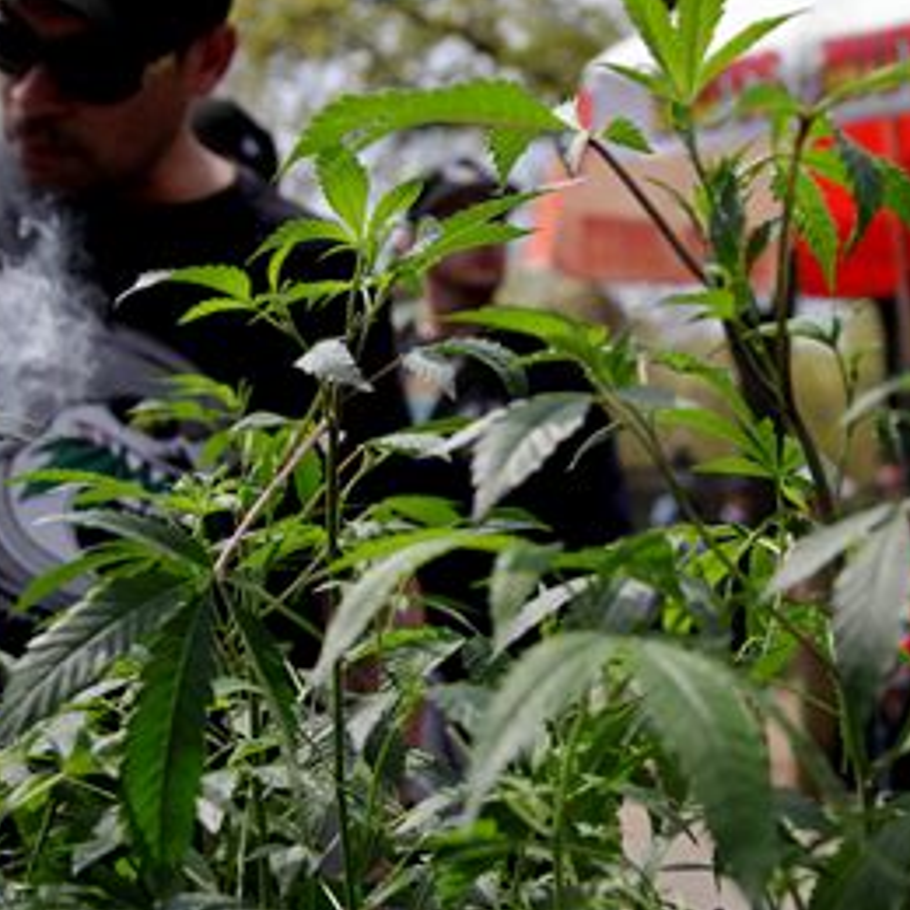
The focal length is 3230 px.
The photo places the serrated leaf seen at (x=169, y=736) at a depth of 1.27 metres.
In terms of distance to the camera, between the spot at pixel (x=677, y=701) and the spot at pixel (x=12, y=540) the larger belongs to the spot at pixel (x=12, y=540).
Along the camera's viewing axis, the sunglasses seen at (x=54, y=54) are 2.30 metres out.
